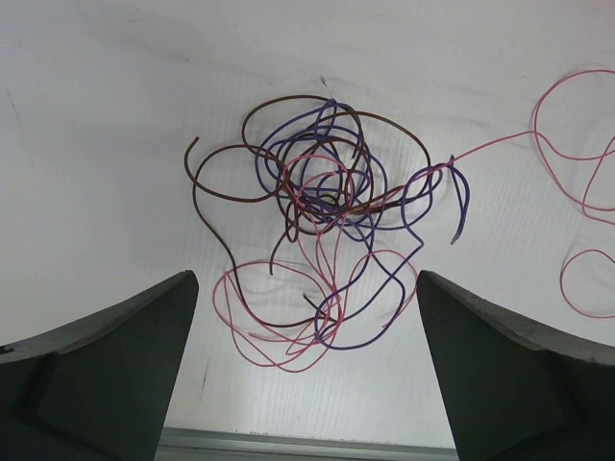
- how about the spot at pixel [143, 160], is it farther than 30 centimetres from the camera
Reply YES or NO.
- NO
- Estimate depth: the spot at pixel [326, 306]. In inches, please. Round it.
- 11 inches
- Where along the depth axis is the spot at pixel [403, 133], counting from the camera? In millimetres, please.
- 250 millimetres
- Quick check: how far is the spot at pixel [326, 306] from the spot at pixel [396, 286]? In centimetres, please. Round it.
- 5 centimetres
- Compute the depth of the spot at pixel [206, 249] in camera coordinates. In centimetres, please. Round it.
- 26 centimetres
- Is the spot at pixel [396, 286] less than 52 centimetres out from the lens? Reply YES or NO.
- YES
